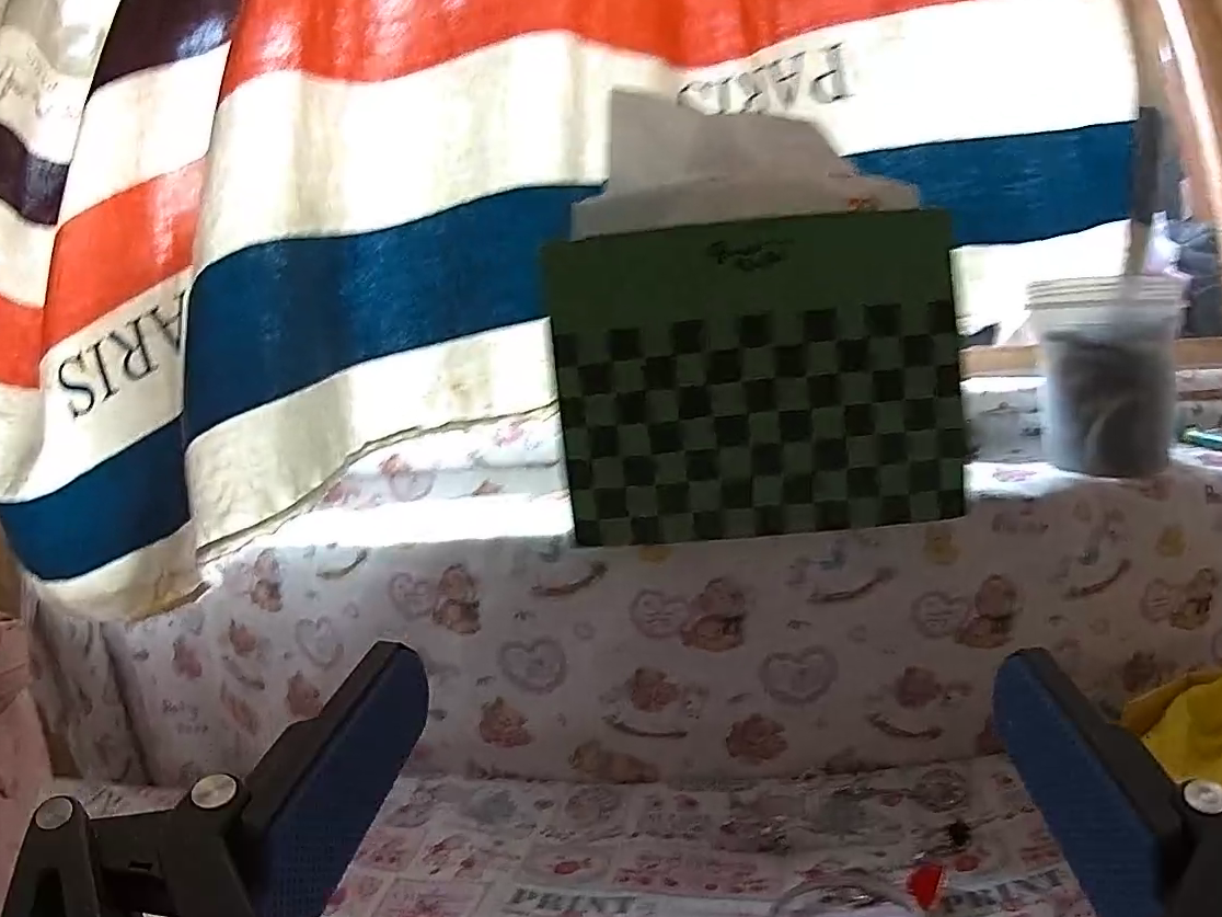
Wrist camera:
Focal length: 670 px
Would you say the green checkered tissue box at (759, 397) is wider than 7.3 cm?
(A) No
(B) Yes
B

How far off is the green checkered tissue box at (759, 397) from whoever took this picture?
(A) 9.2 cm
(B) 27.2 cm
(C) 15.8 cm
B

